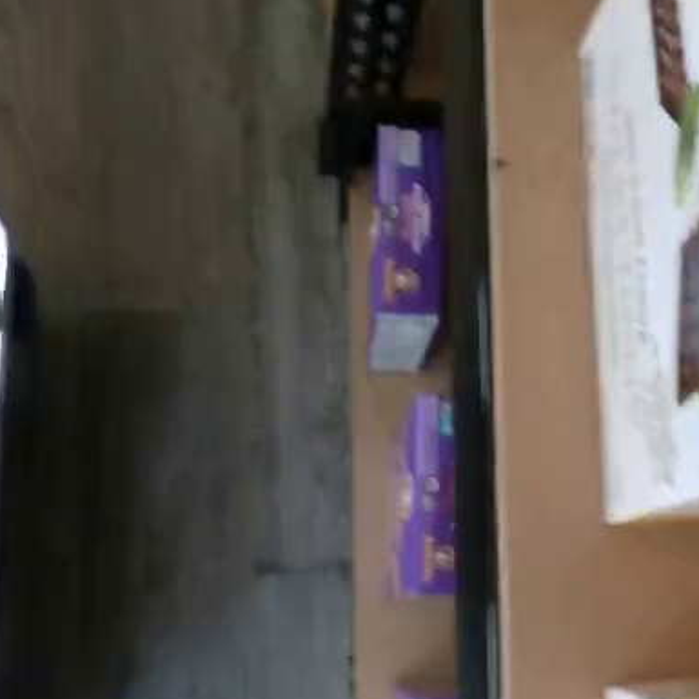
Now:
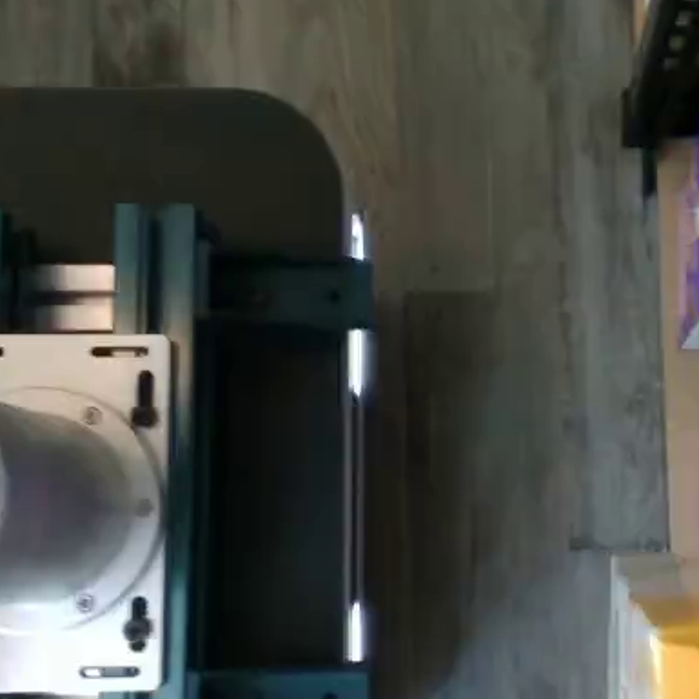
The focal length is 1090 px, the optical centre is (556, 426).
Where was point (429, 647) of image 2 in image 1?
[96, 680]
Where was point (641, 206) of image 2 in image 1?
[337, 233]
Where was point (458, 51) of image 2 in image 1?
[147, 69]
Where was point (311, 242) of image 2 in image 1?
out of view
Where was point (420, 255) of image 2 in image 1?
[99, 270]
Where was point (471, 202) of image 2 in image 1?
[157, 219]
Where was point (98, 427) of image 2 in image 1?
out of view
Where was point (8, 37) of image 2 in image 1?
out of view
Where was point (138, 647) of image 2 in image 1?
out of view
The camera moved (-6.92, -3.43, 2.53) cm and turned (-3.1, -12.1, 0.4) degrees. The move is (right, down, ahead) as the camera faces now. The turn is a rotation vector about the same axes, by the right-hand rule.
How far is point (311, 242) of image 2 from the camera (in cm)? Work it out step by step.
Same point in image 1: out of view, so can't triangulate
Depth by eye: about 67.7 cm
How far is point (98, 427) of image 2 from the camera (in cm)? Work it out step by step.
Same point in image 1: out of view, so can't triangulate
Depth by eye: about 57.8 cm
